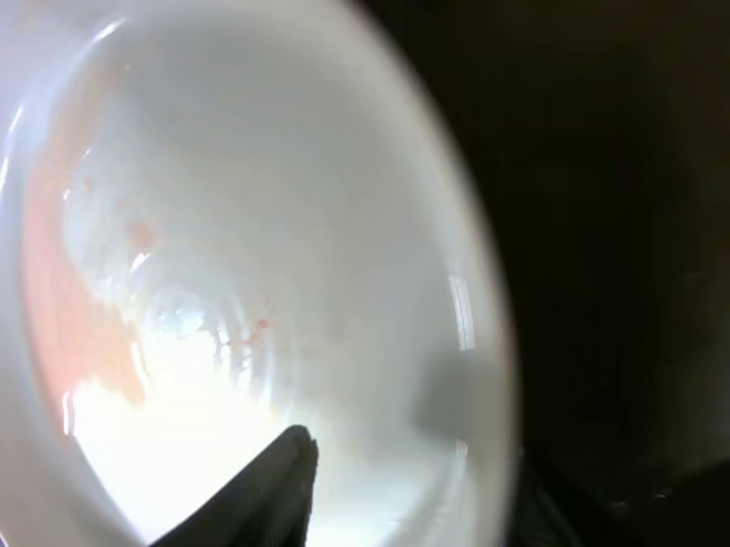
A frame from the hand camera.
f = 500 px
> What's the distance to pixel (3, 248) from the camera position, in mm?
169
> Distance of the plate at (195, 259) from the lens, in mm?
129
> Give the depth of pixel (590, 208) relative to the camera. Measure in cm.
8
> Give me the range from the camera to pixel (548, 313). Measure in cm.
9
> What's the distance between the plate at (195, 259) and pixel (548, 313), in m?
0.09
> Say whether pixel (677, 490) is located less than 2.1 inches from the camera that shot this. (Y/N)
N
